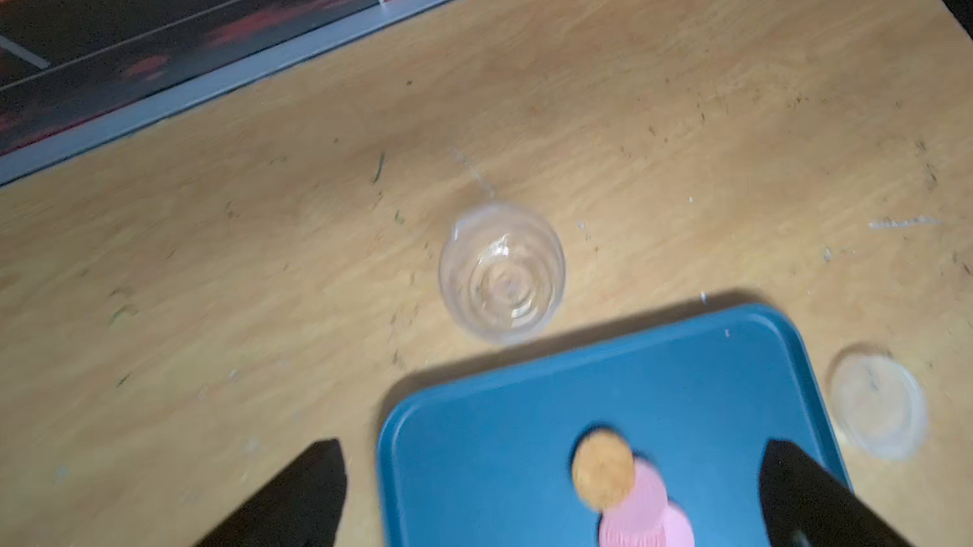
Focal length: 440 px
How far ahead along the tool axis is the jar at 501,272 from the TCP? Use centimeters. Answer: 21.1 centimeters
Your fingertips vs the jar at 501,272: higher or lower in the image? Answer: lower
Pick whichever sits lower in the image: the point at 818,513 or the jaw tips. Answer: the point at 818,513
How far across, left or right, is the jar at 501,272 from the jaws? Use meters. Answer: left 0.031 meters
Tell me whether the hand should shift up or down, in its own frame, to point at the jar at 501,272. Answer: down
